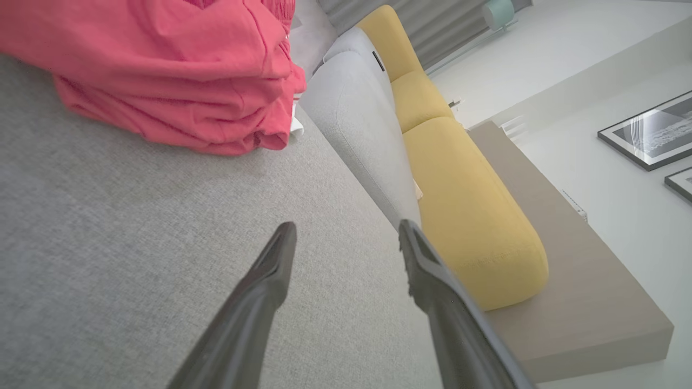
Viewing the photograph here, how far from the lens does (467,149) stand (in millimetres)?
1275

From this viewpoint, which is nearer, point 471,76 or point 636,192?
point 636,192

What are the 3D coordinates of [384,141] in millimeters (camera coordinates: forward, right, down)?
(884, 128, -217)

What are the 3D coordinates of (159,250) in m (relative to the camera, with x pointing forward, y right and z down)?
(0.145, -0.104, 0.025)

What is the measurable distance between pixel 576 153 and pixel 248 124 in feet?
6.726

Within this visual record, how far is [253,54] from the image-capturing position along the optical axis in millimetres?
149

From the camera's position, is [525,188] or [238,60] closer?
[238,60]

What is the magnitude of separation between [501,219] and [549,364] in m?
0.515

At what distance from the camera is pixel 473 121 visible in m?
1.939

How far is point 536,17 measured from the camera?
263.7 centimetres

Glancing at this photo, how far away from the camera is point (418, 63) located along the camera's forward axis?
106.04 inches

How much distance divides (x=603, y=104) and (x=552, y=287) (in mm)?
1615

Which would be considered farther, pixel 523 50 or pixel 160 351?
pixel 523 50

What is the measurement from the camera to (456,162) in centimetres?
121.9

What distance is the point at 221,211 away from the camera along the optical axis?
0.618 ft

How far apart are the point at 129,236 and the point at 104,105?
0.229 ft

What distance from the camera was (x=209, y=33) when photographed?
134 mm

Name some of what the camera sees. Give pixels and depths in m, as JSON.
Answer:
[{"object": "garment", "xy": [162, 69], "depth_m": 0.120}]
